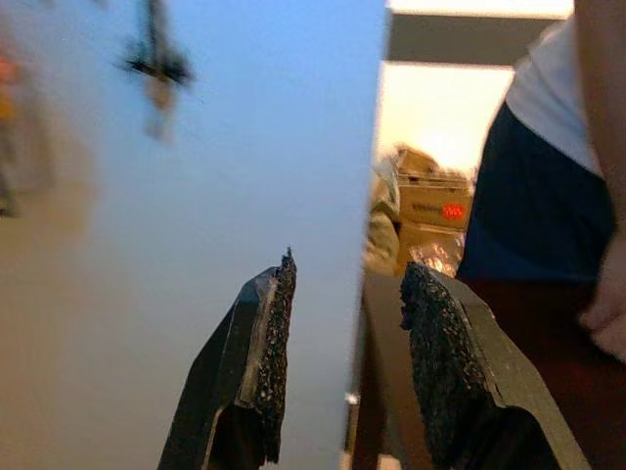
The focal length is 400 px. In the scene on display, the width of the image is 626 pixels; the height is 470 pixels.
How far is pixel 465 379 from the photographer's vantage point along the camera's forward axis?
0.239 feet

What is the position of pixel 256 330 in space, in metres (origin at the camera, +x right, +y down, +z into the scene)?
(-0.012, 0.020, 0.081)

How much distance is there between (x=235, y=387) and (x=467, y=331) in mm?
46

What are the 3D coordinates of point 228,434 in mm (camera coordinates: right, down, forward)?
(-15, 35, 67)

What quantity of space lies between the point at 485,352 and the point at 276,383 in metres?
0.041

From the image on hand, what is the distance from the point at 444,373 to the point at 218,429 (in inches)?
1.78

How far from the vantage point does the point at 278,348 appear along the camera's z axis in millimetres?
82

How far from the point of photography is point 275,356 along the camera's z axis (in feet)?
0.263

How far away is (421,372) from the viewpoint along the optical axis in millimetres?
93

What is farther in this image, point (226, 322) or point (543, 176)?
point (543, 176)

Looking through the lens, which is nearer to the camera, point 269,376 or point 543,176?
point 269,376

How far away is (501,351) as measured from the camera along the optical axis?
76 mm

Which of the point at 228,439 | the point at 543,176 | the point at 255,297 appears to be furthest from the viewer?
the point at 543,176

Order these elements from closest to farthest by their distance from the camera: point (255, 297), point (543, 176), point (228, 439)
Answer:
point (228, 439) < point (255, 297) < point (543, 176)

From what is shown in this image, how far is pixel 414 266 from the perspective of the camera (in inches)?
4.06

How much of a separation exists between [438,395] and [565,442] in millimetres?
24

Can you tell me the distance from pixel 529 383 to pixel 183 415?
61 millimetres

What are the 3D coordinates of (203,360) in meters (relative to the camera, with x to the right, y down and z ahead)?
(-0.021, 0.025, 0.077)

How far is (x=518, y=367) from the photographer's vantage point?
0.073 m

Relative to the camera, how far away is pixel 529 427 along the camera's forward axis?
0.066m

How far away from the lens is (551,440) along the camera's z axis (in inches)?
2.45

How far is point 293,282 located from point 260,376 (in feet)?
0.130
